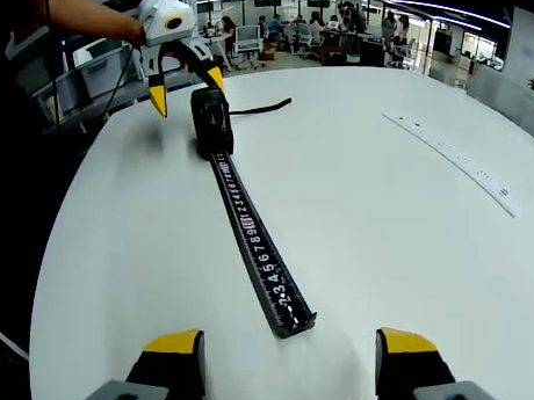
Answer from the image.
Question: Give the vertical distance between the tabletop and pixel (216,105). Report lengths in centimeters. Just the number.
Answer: 7

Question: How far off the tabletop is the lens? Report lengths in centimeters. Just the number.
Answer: 16

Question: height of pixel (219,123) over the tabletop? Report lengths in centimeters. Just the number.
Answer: 5

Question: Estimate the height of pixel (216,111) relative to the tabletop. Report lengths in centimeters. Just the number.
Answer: 6

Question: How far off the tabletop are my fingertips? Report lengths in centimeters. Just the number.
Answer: 3

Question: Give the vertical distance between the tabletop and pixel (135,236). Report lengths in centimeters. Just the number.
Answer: 0

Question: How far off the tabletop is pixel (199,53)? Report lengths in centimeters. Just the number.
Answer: 13

